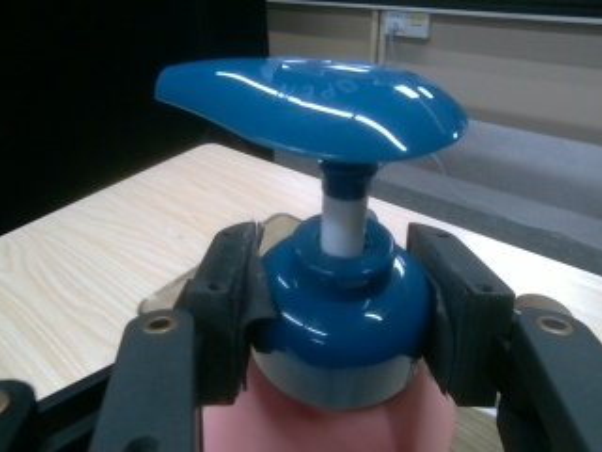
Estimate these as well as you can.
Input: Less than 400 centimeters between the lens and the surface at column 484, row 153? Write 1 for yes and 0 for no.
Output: 1
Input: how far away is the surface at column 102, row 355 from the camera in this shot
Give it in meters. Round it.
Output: 0.35
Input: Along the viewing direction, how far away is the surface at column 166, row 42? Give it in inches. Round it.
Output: 46
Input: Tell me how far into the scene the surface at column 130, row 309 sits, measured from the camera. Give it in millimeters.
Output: 389
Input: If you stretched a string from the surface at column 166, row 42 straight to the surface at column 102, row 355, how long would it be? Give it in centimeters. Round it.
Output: 107
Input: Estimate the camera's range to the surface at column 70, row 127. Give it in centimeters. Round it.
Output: 103
